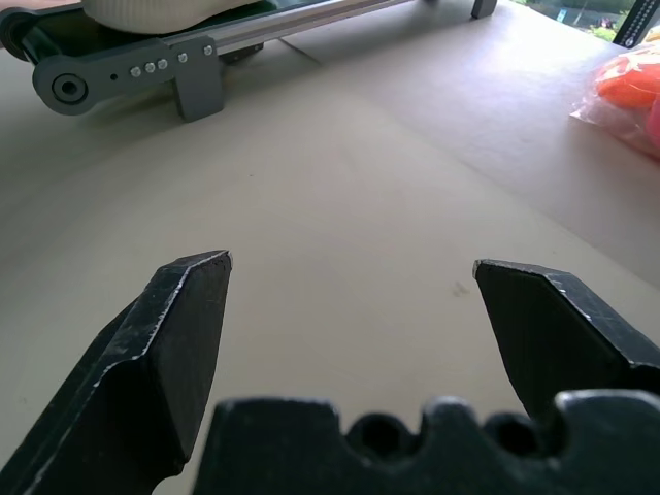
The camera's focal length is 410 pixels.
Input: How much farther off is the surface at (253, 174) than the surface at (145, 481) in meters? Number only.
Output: 0.228
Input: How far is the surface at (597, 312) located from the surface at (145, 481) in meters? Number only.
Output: 0.077
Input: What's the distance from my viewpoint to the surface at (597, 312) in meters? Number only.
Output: 0.065
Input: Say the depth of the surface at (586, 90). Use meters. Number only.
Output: 0.390
